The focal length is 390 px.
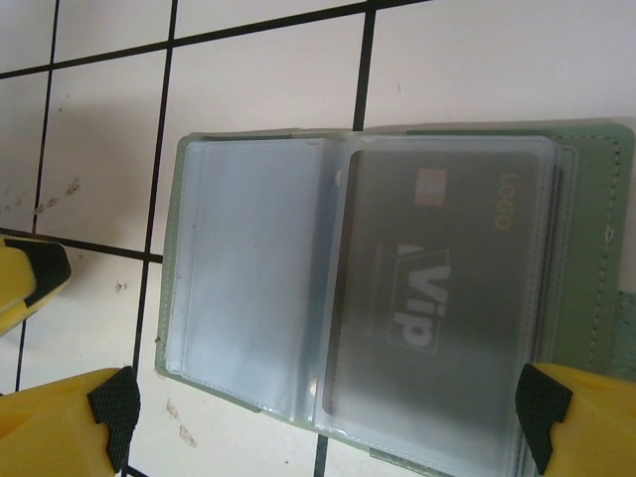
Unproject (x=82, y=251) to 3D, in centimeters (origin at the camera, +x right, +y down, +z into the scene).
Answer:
(-12.4, 0.5, 20.6)

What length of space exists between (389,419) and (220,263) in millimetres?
83

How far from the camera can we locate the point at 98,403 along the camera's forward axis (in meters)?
0.079

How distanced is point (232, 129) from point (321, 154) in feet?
0.155

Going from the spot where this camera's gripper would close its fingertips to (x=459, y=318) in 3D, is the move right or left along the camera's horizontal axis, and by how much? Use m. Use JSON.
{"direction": "right", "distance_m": 0.038}

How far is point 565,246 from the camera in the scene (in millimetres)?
102

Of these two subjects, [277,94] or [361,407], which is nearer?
[361,407]

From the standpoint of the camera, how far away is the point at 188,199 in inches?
6.46

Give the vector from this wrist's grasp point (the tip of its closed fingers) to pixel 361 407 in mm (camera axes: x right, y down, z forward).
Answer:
(12, 18, 32)

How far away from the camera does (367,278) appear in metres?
0.125

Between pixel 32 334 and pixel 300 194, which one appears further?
pixel 32 334

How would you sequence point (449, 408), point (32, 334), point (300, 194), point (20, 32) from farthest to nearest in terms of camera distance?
1. point (20, 32)
2. point (32, 334)
3. point (300, 194)
4. point (449, 408)

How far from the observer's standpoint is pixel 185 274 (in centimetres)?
16.4

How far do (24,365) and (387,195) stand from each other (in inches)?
9.28

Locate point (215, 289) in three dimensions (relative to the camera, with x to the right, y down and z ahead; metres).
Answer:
(-0.041, 0.019, 0.155)

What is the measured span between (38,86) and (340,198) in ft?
0.714

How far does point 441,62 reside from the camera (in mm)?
123

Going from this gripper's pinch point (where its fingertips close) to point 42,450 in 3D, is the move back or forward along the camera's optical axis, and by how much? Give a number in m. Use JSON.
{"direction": "back", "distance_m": 0.029}

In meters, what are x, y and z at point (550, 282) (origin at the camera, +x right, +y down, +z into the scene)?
(0.061, 0.011, 0.103)

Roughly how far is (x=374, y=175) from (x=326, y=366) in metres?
0.065

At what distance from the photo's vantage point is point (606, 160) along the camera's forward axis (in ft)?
0.332

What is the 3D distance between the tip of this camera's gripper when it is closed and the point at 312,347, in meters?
0.041

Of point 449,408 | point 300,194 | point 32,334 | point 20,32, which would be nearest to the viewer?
point 449,408

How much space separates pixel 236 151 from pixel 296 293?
61 millimetres

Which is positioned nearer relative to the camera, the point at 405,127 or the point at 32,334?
the point at 405,127

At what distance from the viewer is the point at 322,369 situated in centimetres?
13.2

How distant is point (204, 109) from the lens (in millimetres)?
170
